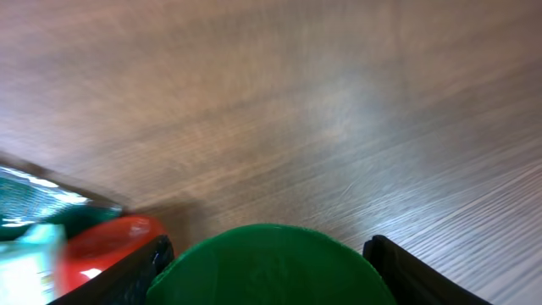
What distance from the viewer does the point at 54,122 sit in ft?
0.579

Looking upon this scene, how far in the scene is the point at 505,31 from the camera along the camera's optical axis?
0.300 metres

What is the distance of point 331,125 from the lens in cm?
24.0

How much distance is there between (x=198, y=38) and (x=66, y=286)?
0.590ft

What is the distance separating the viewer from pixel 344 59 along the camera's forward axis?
0.786 feet

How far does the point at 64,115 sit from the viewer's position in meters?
0.178

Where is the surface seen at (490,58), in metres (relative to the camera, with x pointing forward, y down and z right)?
(0.296, -0.103, 0.238)

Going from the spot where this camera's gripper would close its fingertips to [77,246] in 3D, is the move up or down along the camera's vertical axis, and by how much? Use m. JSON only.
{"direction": "down", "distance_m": 0.023}

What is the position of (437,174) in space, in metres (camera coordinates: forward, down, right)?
(0.283, 0.022, 0.172)

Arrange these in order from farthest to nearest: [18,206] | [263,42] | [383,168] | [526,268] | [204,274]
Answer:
[526,268]
[383,168]
[263,42]
[18,206]
[204,274]

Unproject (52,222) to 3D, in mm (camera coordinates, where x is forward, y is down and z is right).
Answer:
(176, 45, -142)

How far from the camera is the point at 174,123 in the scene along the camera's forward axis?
19.9cm

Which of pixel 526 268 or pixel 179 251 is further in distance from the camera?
pixel 526 268

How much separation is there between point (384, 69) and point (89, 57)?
9.35 inches

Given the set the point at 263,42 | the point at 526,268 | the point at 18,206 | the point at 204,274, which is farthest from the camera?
the point at 526,268

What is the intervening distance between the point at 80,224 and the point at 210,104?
12.0 centimetres

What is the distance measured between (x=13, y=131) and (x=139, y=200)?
0.281 feet

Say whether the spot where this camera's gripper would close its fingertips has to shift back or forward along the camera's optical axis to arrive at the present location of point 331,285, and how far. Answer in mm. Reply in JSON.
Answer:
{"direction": "back", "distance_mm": 24}

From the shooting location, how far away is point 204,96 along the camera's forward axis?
0.205 meters

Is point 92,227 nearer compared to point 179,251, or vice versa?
point 92,227

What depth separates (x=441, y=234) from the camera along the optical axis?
291 millimetres

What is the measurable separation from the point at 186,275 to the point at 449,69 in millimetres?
313

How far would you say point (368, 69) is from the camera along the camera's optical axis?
0.814 ft

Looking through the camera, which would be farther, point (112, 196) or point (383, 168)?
point (383, 168)

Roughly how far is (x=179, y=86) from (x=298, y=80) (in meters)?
0.095

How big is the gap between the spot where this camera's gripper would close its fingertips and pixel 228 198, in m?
0.125

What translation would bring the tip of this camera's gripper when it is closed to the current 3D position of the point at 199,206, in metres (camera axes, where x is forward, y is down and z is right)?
(0.114, 0.006, -0.054)
